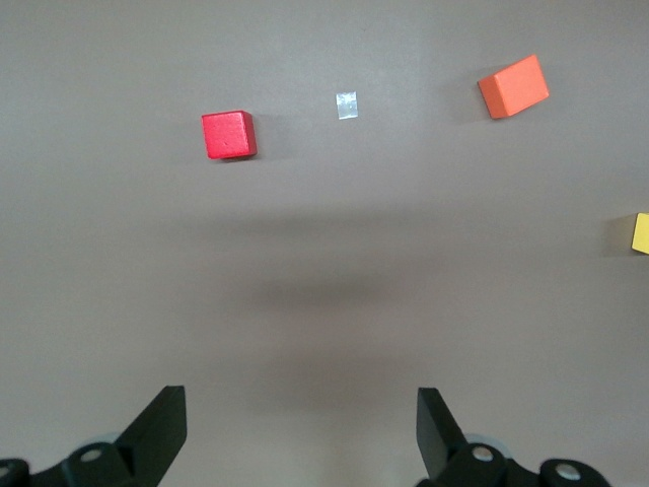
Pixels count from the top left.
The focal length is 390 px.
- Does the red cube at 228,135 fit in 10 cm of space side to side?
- Yes
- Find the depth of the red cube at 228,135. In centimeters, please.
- Approx. 44.7 cm
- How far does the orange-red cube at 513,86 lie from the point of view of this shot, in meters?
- Approx. 0.437 m
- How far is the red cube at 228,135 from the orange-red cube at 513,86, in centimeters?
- Approx. 32.5 cm
